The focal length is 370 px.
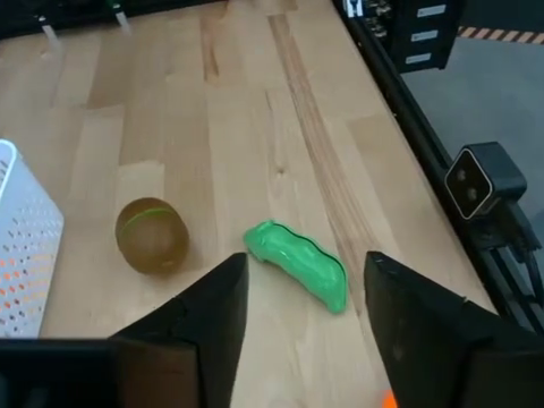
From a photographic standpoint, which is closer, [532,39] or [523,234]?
[523,234]

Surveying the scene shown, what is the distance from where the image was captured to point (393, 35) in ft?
2.03

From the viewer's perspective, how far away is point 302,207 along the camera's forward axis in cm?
31.5

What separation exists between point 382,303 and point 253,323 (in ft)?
0.58

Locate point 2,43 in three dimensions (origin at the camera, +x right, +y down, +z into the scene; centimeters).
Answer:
(-39.0, -23.2, 52.3)

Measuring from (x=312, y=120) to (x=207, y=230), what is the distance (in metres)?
0.16

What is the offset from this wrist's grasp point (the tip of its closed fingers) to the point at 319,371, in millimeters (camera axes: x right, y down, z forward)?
(20, 84, 117)

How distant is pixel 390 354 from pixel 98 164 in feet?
1.16

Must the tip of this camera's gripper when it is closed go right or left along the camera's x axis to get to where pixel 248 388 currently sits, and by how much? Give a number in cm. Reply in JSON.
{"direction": "left", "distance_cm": 2.3}

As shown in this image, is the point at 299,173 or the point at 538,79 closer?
the point at 299,173

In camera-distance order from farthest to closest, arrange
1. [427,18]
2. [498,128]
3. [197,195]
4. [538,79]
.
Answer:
[538,79], [498,128], [427,18], [197,195]

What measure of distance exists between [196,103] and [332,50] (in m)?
0.18

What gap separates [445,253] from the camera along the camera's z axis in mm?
273

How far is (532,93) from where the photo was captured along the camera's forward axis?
1552mm

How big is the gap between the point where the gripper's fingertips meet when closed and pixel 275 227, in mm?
166

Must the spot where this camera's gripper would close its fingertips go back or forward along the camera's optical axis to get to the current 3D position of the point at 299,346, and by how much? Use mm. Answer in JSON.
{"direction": "forward", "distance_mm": 128}

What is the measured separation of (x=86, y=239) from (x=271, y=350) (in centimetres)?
18.7

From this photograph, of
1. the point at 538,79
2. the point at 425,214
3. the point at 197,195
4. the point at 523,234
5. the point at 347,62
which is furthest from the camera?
the point at 538,79

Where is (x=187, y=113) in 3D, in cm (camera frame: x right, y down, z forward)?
(-9.2, -9.8, 40.0)

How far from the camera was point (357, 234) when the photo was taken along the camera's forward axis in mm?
293

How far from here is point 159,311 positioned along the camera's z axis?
7.0 cm

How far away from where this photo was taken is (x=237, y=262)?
9.8 cm

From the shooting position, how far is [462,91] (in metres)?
1.59

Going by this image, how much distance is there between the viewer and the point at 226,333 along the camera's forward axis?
84 millimetres

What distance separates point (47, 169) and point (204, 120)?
167 millimetres

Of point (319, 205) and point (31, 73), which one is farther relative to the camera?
point (31, 73)

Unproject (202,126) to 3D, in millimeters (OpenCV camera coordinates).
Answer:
(-73, -82, 386)
